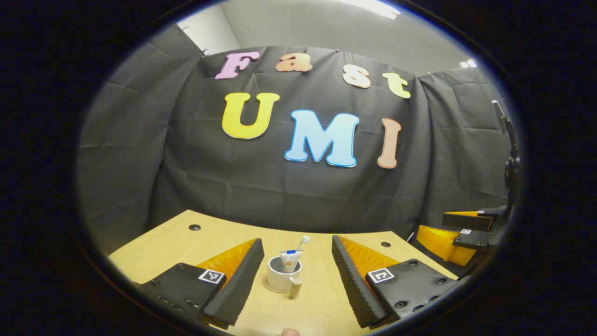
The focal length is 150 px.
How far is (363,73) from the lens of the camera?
2.788ft

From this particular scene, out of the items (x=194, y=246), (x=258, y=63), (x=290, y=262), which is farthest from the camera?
(x=258, y=63)

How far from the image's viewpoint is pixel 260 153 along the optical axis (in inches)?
34.24

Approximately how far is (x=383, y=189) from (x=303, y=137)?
2.163ft

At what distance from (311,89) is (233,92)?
545mm

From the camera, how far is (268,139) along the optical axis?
2.844 feet

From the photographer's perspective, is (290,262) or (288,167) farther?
(288,167)

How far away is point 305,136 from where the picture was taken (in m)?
0.86

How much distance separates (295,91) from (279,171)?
61.7 cm

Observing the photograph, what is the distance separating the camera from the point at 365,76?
0.85 m

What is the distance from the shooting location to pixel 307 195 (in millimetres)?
894

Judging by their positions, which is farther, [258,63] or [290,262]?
[258,63]

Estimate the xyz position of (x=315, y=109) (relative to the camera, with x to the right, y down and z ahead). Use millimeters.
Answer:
(97, -461, 859)

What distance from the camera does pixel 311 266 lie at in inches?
18.25

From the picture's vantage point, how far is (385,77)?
0.85 metres

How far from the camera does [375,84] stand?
85.8cm

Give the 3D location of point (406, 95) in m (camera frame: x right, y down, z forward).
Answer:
(0.897, -0.744, 0.836)

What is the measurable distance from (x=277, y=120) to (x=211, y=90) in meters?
0.63

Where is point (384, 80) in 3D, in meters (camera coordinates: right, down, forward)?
(0.699, -0.873, 0.857)

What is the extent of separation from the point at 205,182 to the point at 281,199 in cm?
52.9

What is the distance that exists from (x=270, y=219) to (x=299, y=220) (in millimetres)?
181

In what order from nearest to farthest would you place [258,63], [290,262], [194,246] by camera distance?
[290,262] < [194,246] < [258,63]
